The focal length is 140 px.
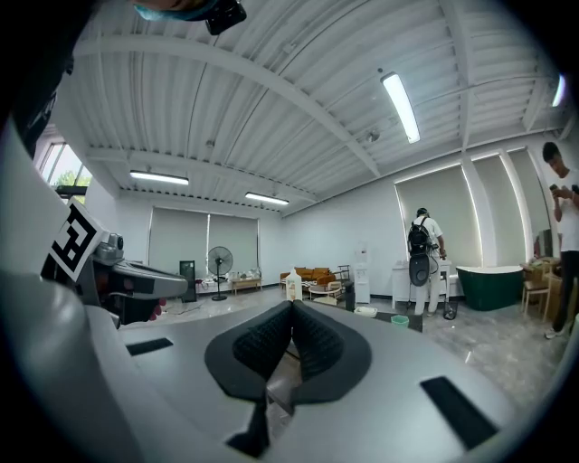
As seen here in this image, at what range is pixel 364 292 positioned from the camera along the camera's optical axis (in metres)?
2.685

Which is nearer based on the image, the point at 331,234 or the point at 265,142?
the point at 265,142

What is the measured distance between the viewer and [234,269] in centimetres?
455.5

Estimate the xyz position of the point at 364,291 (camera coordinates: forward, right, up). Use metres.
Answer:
(2.687, 1.581, -1.317)

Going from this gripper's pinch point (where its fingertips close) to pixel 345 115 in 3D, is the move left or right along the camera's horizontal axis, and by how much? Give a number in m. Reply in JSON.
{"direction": "right", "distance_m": 0.776}

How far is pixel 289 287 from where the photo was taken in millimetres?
967

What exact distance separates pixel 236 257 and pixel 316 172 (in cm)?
382.3

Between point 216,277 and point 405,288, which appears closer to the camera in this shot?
point 405,288

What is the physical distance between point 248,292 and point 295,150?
4.311m

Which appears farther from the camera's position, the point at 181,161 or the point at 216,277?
the point at 216,277

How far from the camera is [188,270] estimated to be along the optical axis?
3124mm

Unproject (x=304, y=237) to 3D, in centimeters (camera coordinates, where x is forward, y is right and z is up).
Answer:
(482.8, 41.9, -18.3)

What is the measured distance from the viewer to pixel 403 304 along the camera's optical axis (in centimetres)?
212.7

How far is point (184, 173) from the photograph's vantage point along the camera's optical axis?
2568 millimetres

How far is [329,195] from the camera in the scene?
12.866ft

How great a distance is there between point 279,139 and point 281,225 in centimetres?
390.9

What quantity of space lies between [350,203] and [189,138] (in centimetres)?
396.2

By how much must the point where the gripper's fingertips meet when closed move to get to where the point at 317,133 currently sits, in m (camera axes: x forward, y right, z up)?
(1.840, 0.424, 1.686)

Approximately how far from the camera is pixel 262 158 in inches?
99.33

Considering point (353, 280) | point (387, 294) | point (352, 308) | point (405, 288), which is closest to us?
point (352, 308)

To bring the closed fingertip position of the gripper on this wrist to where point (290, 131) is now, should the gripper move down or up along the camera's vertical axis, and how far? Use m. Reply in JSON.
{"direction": "up", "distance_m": 1.678}

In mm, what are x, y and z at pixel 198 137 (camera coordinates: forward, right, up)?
(1742, -1575, 1598)

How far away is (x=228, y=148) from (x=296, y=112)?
1363 millimetres

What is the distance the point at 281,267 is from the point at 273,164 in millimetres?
3938

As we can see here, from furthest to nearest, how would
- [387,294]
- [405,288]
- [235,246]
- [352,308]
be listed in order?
[235,246]
[387,294]
[405,288]
[352,308]

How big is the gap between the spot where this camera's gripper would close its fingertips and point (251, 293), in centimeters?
470.3

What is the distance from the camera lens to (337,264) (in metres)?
3.751
